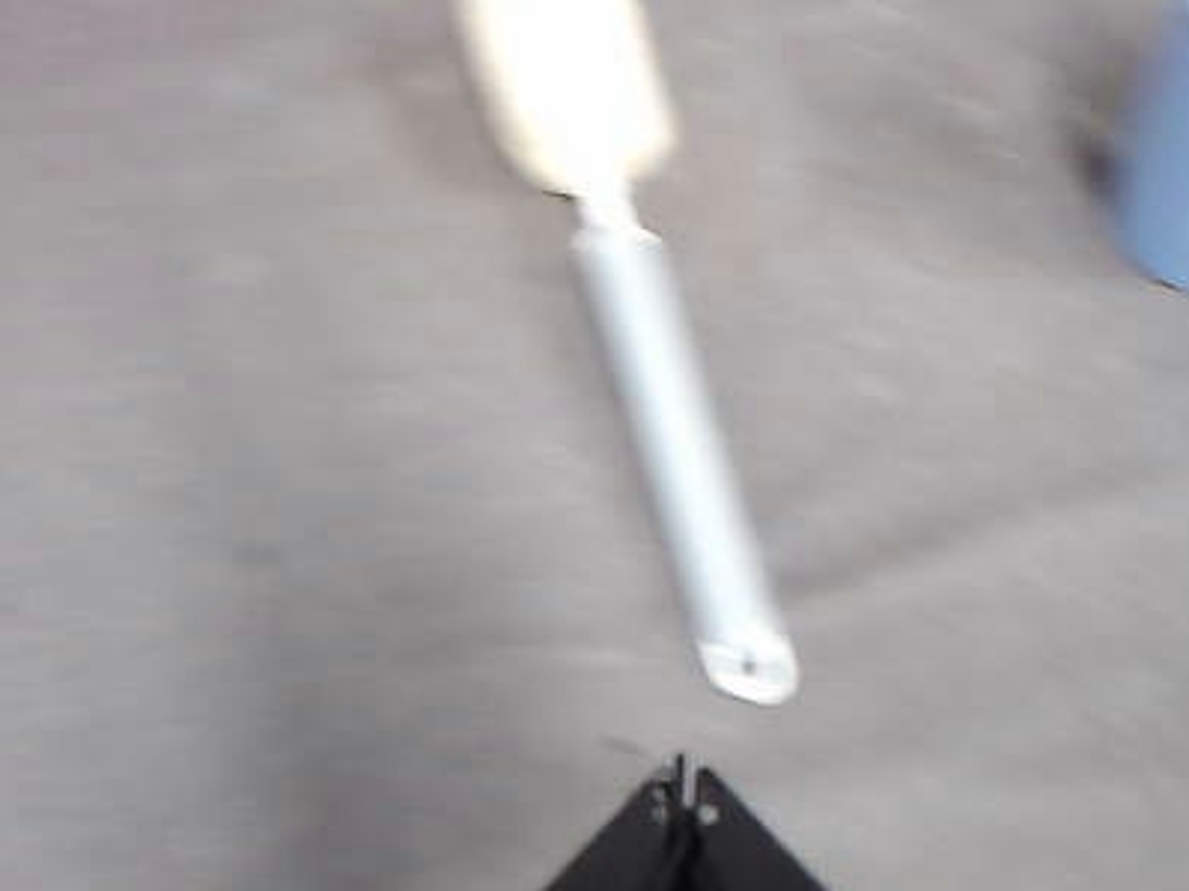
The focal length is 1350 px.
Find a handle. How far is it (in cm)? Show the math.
Position in the image: (743, 645)
Opposite edges: (648, 474), (724, 449)
Size in pixels = √((724 − 648)² + (474 − 449)²) = 80 px
Actual size ≈ 2.5 cm
Distance from the camera = focal length × actual size / size in pixels = 1350 × 2.5 / 80 = 42.2 cm
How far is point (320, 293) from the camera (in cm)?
45.0
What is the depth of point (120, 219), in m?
0.46
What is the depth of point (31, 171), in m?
0.46
